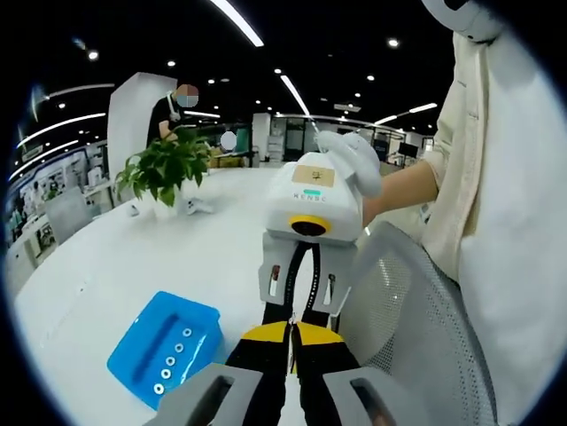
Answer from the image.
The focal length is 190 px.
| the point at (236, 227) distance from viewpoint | 55 cm |
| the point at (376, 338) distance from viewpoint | 21 cm |
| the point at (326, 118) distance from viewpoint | 456 cm |
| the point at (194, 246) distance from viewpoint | 45 cm |
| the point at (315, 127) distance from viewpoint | 468 cm |
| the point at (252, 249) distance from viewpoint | 45 cm |
